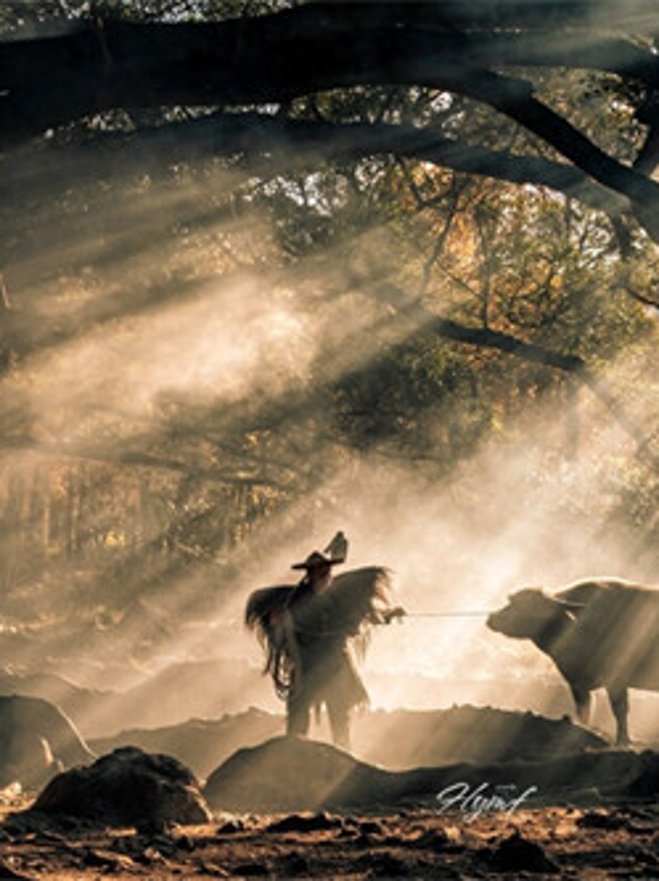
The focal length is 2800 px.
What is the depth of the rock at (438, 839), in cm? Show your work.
Endpoints: (413, 841), (462, 842)
Actual size: about 24.2 cm
Apparent size = sqrt((462 - 413)^2 + (842 - 841)^2) = 49 px
Depth = focal length * actual size / apparent size = 2800 * 24.2 / 49 = 1382.9 cm
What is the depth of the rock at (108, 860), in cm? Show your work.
Endpoints: (82, 859), (134, 866)
Actual size: about 24.5 cm
Apparent size = sqrt((134 - 82)^2 + (866 - 859)^2) = 52 px
Depth = focal length * actual size / apparent size = 2800 * 24.5 / 52 = 1319.2 cm
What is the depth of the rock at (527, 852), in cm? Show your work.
Endpoints: (486, 862), (557, 865)
Actual size: about 31.5 cm
Apparent size = sqrt((557 - 486)^2 + (865 - 862)^2) = 71 px
Depth = focal length * actual size / apparent size = 2800 * 31.5 / 71 = 1242.3 cm
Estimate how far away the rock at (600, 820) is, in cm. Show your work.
Endpoints: (576, 819), (629, 822)
Actual size: about 28.7 cm
Apparent size = sqrt((629 - 576)^2 + (822 - 819)^2) = 53 px
Depth = focal length * actual size / apparent size = 2800 * 28.7 / 53 = 1516.2 cm
